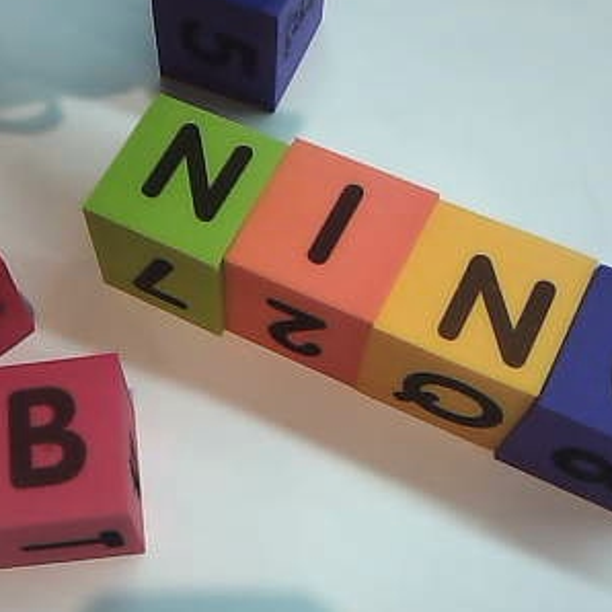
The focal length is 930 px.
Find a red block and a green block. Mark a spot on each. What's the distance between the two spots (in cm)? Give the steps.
Red block: pixel (44, 444), depth ≈ 27.0 cm
Green block: pixel (167, 210), depth ≈ 29.7 cm
Difference in the image plane ≈ 8.1 cm
Depth difference = 29.7 - 27.0 = 2.7 cm
Straight-line distance = √(difference in the image plane² + depth difference²) = √(8.1² + 2.7²) = 8.5 cm
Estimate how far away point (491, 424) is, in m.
0.294
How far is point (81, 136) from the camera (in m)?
0.372
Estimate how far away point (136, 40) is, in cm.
38.8
